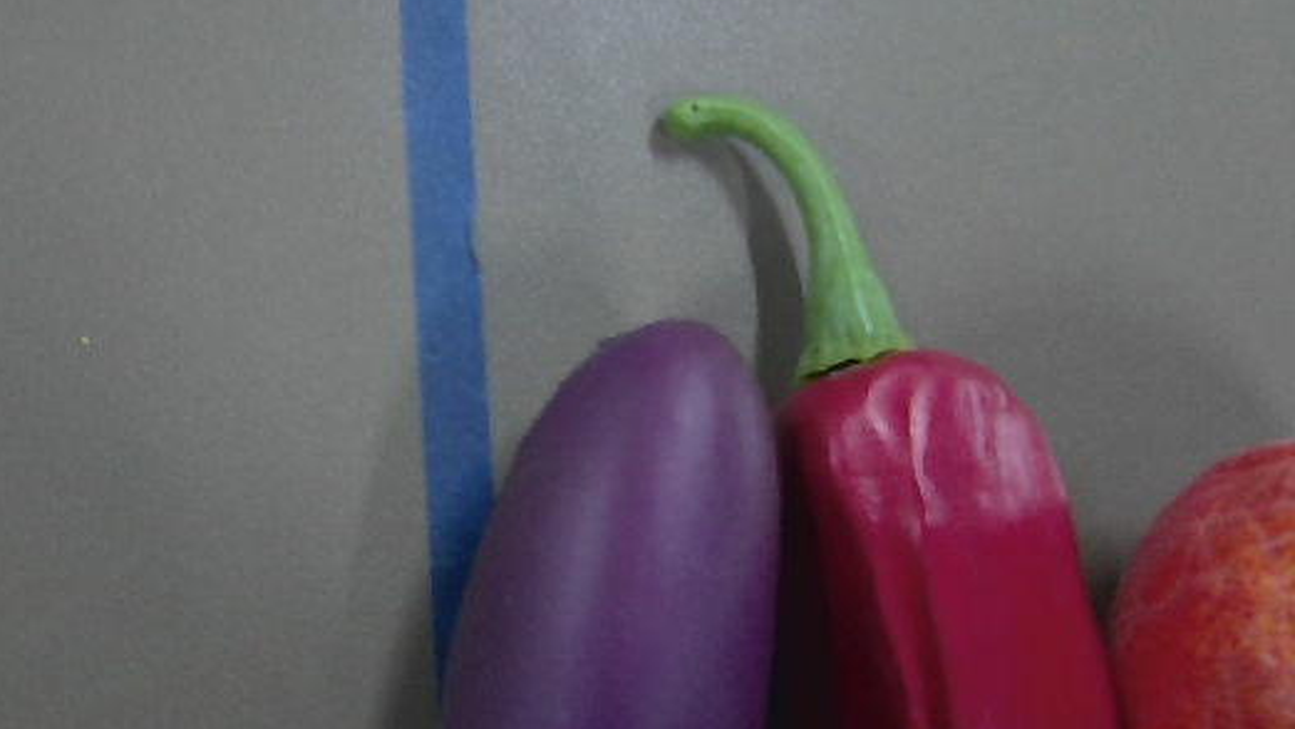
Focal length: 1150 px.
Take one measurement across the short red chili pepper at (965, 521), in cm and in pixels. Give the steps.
Physical span: about 3.7 cm
Endpoints: (794, 550), (1068, 504)
Apparent span = sqrt((1068 - 794)^2 + (550 - 504)^2) = 278 px
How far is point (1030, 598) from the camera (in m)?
0.14
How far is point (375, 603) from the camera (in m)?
0.16
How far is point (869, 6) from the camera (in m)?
0.19
